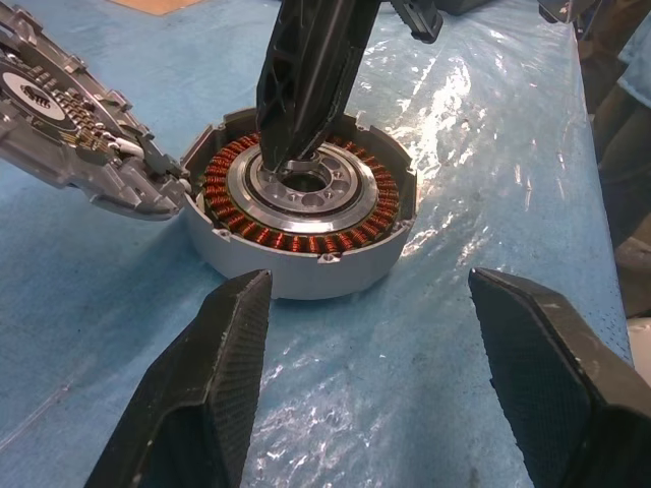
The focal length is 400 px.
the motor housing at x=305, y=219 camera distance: 14.8 cm
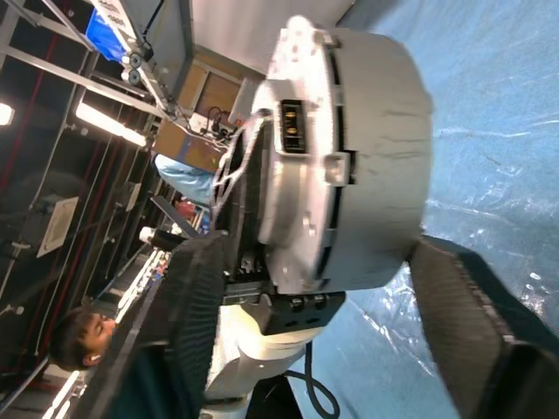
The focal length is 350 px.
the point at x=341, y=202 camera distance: 8.3 cm
